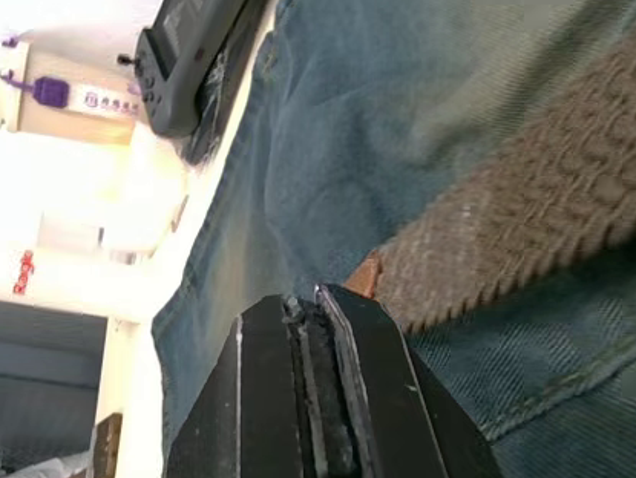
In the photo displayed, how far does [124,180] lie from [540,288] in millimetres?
561

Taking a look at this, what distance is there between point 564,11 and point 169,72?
0.40 meters

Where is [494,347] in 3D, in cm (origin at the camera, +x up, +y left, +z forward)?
(-2.3, -3.7, 12.7)

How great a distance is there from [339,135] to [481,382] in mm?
142

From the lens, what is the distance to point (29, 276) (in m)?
0.62

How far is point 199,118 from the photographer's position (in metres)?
0.51

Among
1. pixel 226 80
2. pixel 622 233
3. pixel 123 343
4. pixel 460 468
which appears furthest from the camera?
pixel 123 343

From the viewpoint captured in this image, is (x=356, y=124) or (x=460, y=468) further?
(x=356, y=124)

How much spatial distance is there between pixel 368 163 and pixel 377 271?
0.08m

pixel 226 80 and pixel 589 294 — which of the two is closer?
pixel 589 294

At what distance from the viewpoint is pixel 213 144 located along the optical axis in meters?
0.52

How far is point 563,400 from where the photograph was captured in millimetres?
118

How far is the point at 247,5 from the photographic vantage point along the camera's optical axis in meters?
0.46

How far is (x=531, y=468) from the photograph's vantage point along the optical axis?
122 millimetres

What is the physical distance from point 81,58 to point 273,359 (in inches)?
26.99

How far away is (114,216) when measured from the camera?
632mm

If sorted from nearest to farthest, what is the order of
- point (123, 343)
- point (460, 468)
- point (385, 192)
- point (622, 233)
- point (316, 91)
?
point (460, 468) < point (622, 233) < point (385, 192) < point (316, 91) < point (123, 343)

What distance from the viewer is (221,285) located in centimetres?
42.5

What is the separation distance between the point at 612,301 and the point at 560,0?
89mm

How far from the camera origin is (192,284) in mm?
486

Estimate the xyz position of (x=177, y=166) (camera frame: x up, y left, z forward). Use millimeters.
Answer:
(72, 140, 588)

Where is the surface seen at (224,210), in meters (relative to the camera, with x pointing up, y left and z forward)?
(0.022, 0.072, 0.458)

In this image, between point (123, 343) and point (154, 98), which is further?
point (123, 343)
